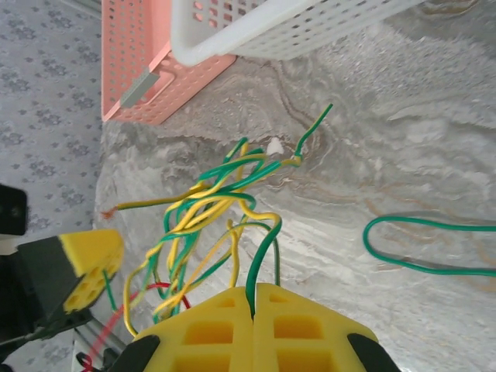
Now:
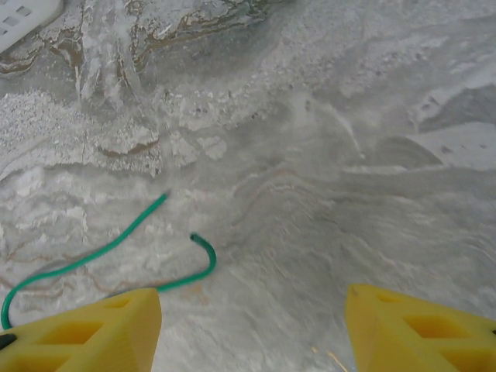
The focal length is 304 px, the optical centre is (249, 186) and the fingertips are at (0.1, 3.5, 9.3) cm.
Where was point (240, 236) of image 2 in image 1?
out of view
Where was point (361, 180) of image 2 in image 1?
out of view
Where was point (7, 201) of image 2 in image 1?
[393, 141]
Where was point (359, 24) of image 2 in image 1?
out of view
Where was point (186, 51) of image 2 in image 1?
out of view
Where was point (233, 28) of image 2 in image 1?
out of view
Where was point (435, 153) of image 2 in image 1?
out of view
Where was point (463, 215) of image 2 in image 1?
out of view
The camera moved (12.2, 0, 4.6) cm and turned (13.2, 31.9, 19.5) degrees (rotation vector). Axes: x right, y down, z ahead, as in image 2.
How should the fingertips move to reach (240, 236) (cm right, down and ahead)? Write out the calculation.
Match in image 1: out of view, so can't triangulate
Depth by eye ≈ 14.4 cm
Right of the camera = (x − centre x) × depth ÷ focal length = (240 − 249) × 14.4 ÷ 304 = -0.4 cm
Down from the camera = (y − centre y) × depth ÷ focal length = (236 − 186) × 14.4 ÷ 304 = 2.4 cm
From the fingertips = (right, down, depth) − fingertips = (-0.4, 2.4, 14.4) − (0.1, 3.5, 9.3) = (-0.5, -1.1, 5.1) cm
Between the fingers? no
